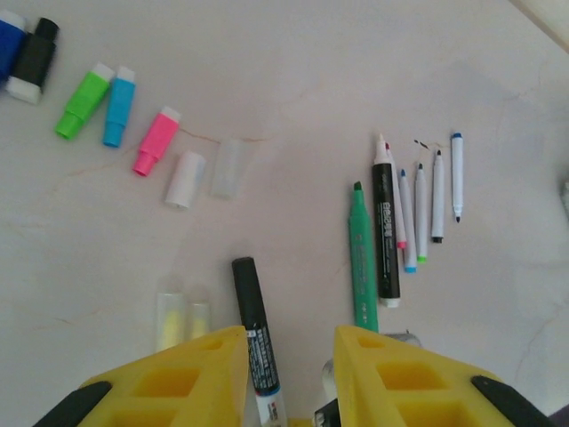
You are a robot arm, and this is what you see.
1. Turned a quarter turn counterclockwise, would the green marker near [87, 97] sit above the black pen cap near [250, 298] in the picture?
No.
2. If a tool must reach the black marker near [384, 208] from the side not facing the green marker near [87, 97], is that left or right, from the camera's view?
Right.
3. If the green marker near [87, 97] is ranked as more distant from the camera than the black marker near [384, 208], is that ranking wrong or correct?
Wrong.
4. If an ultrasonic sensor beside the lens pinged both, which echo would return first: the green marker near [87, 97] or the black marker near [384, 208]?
The green marker.
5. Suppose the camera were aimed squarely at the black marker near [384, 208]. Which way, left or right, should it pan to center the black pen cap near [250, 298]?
Left.
